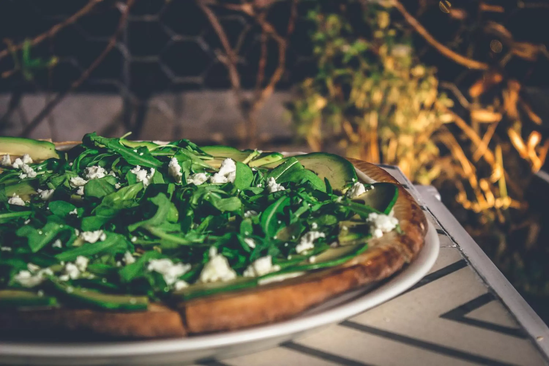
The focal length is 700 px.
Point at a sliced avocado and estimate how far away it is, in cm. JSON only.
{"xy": [325, 259], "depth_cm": 33.8}
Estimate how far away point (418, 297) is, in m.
0.345
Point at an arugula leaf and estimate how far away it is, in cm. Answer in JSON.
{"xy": [126, 151], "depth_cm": 42.3}
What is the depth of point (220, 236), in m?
0.353
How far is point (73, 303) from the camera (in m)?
0.302
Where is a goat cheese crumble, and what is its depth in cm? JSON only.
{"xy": [168, 269], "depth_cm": 31.8}
